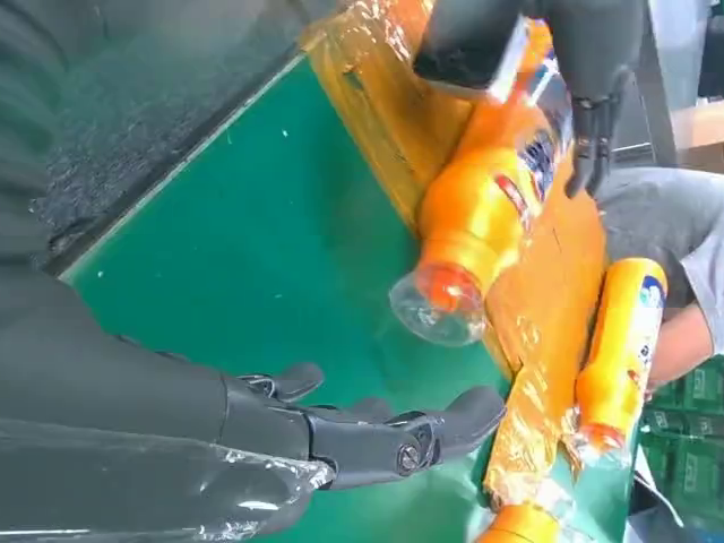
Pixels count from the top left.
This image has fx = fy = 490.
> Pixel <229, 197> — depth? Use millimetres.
Approximately 239 mm.
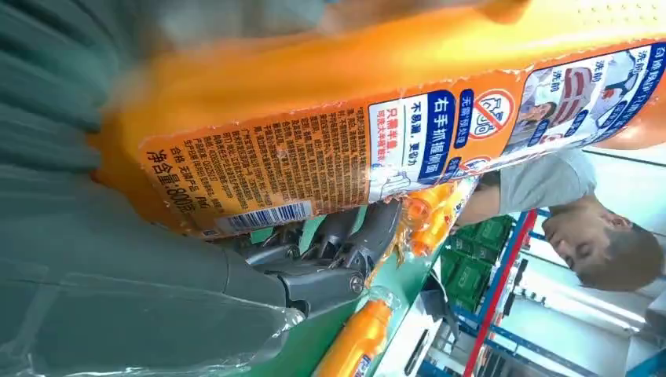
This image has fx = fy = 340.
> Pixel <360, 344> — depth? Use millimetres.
Approximately 520 mm.
